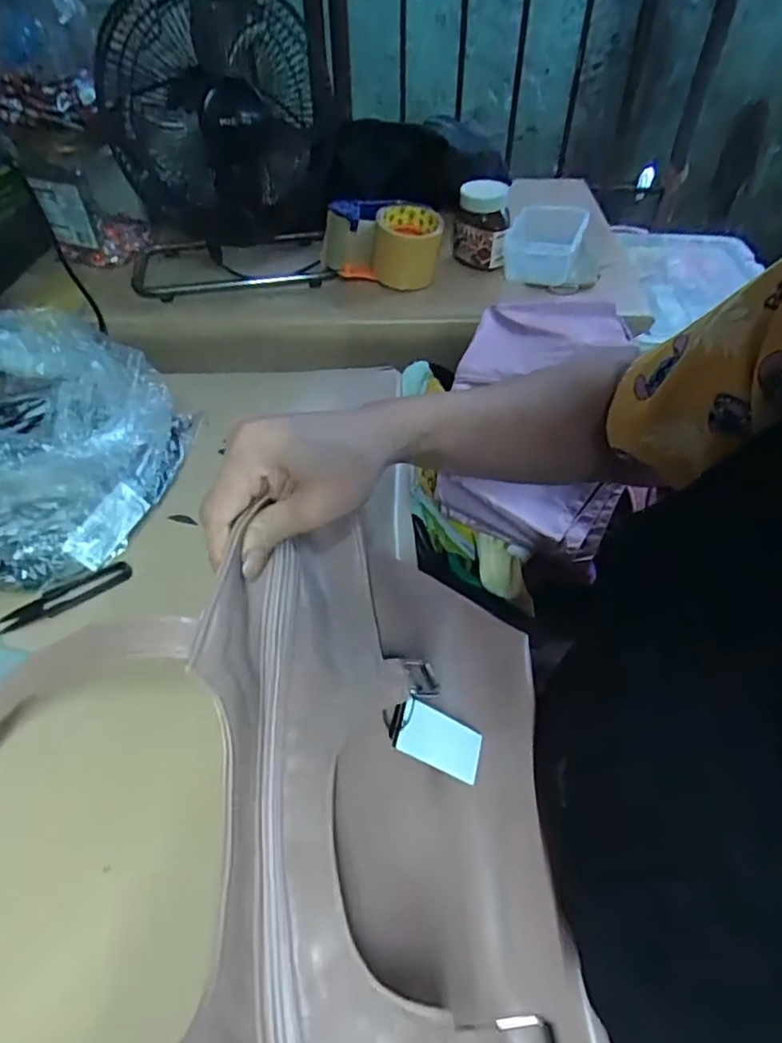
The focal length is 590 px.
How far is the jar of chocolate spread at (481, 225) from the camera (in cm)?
82.1
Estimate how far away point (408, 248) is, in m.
0.77
